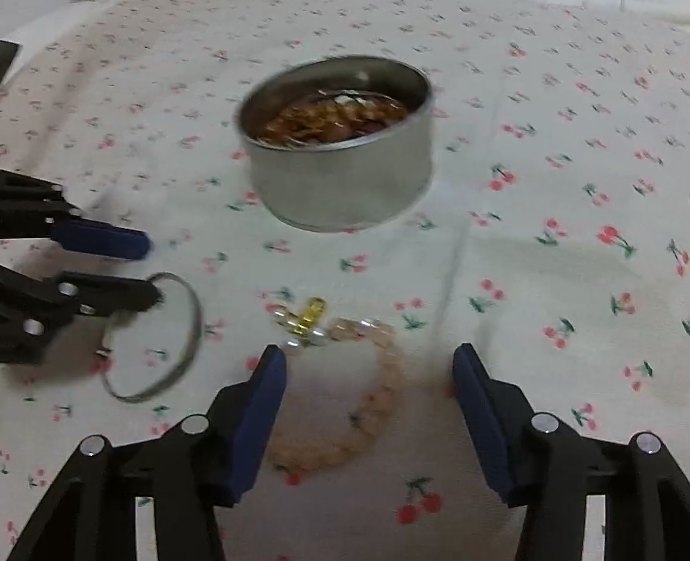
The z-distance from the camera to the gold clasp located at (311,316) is 14.5 centimetres.
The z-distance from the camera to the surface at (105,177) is 23.3 centimetres.
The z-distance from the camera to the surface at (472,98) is 20.3 centimetres.
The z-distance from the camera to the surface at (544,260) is 13.1 centimetres.
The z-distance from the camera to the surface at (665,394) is 9.7 centimetres.
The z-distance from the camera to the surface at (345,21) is 30.2 centimetres.
